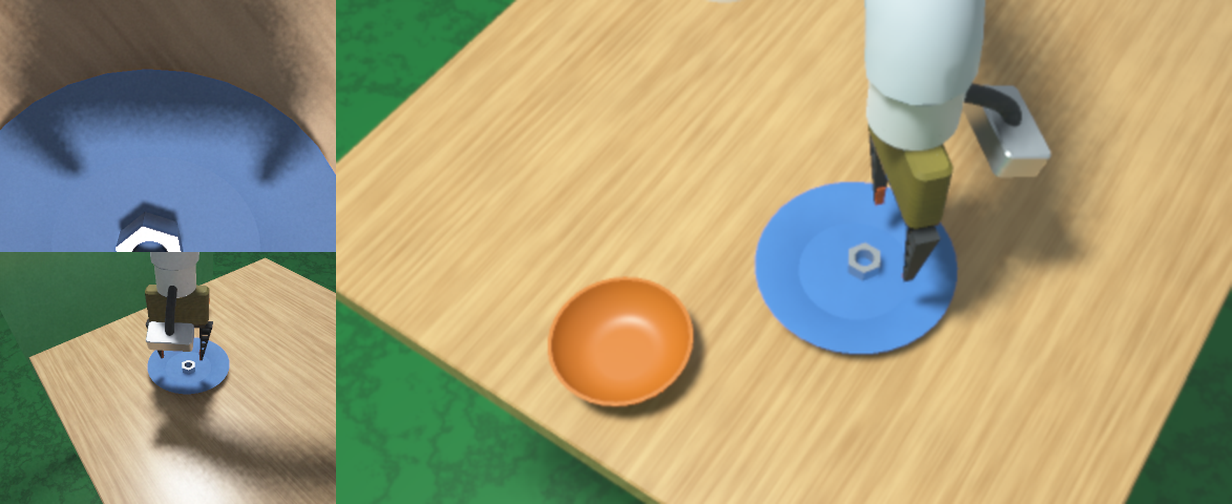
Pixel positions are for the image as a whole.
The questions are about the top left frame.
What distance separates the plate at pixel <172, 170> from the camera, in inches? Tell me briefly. The range from the camera to the plate at pixel <172, 170> is 6.1 inches.
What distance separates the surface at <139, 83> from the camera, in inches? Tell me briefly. The range from the camera to the surface at <139, 83> is 5.4 inches.
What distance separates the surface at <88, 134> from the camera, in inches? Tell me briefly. The range from the camera to the surface at <88, 134> is 5.7 inches.
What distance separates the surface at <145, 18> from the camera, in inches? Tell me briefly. The range from the camera to the surface at <145, 18> is 5.7 inches.
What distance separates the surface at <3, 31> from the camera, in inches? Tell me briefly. The range from the camera to the surface at <3, 31> is 5.8 inches.
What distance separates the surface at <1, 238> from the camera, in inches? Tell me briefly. The range from the camera to the surface at <1, 238> is 6.2 inches.
